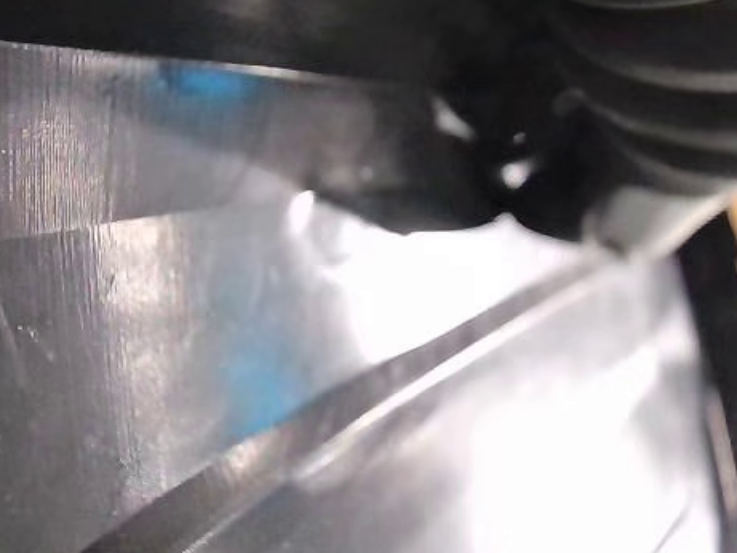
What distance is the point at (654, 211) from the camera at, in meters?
About 0.100 m
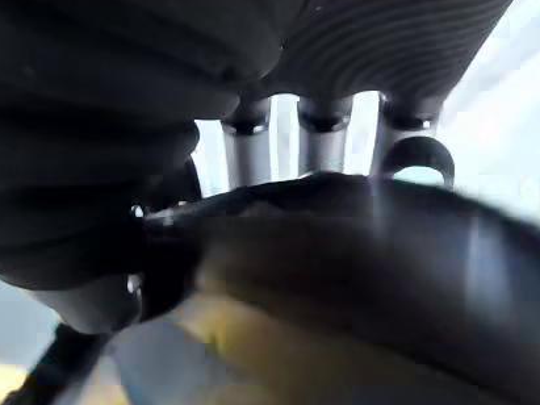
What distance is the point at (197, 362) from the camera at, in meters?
About 0.070 m
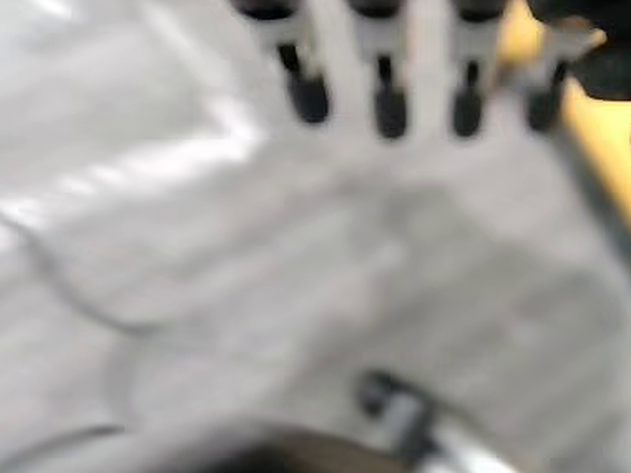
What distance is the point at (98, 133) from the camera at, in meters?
About 0.702 m
